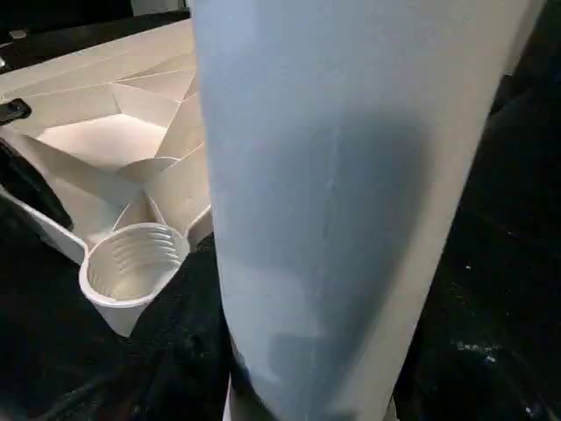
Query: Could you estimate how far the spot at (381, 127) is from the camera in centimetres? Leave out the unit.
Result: 4
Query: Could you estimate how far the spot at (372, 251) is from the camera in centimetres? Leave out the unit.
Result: 5
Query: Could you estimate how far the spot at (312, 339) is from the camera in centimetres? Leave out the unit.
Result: 6
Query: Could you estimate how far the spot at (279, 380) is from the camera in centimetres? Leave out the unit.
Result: 7
